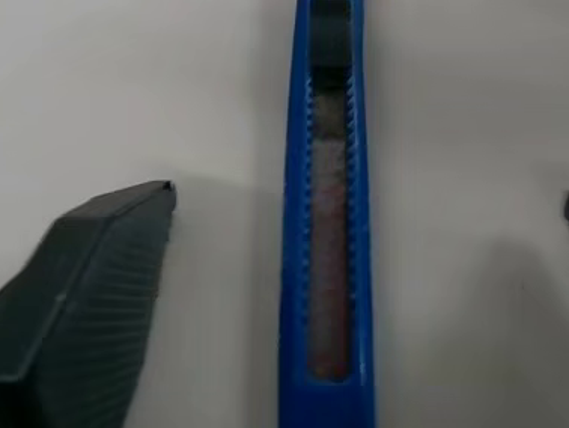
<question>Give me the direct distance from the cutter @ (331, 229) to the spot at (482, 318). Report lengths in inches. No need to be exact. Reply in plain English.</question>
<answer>Roughly 1 inch.</answer>
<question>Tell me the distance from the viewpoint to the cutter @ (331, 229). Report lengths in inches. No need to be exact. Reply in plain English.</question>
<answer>Close to 4 inches.</answer>
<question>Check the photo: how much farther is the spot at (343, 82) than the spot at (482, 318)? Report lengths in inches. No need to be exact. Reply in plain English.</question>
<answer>Roughly 1 inch farther from the camera.</answer>
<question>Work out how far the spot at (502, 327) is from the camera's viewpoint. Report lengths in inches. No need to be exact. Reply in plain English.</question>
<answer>Its depth is about 4 inches.</answer>
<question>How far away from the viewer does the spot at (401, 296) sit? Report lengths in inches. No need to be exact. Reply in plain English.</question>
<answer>I'd estimate 4 inches.</answer>
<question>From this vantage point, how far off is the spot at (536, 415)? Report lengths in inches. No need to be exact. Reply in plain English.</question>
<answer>It's roughly 3 inches from the lens.</answer>
